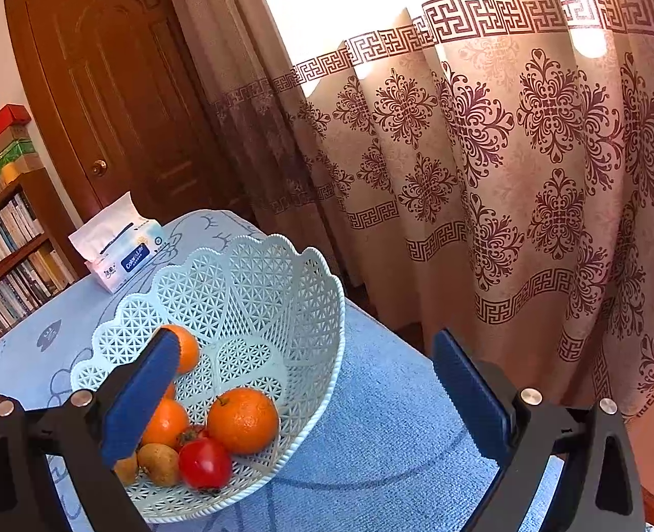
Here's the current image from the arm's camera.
How far off is the basket @ 287,287 from the small yellow-brown fruit @ 160,464? No need to be exact. Tell me briefly.
Answer: 15cm
What distance separates the red fruit @ 205,465 from point 82,118? No need to be exact. Tell me briefly.
Answer: About 148cm.
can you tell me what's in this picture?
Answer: a robot gripper is open over a table with a blue cloth and a pale basket of fruit, with a tissue pack, a bookshelf, a wooden door and patterned curtains behind.
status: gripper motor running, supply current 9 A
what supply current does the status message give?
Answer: the supply current is 9 A.
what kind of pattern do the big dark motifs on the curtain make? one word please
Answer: floral
please estimate depth for the small yellow-brown fruit @ 160,464
No need to be exact. Answer in a sentence.
Answer: I'd say 13cm.
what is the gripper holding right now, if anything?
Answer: nothing, it's open and empty
